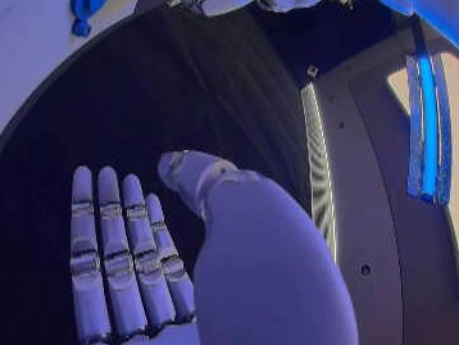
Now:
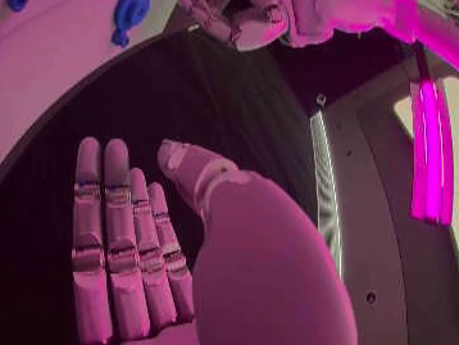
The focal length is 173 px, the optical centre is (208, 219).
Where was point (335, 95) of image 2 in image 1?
[326, 66]
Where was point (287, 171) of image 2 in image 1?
[279, 145]
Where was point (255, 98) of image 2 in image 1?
[243, 72]
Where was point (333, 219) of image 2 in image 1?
[327, 193]
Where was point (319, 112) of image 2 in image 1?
[310, 83]
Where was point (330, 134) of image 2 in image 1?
[321, 106]
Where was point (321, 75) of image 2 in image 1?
[311, 46]
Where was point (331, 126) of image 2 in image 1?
[322, 98]
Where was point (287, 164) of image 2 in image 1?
[278, 139]
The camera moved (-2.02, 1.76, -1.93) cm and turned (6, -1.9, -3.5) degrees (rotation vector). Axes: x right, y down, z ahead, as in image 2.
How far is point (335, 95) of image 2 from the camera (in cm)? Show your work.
Same point in image 1: (326, 66)
Lens distortion: too large to triangulate
Depth ≈ 206.6 cm
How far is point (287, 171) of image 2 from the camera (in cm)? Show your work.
Same point in image 1: (279, 145)
Lens distortion: too large to triangulate
Depth ≈ 142.7 cm
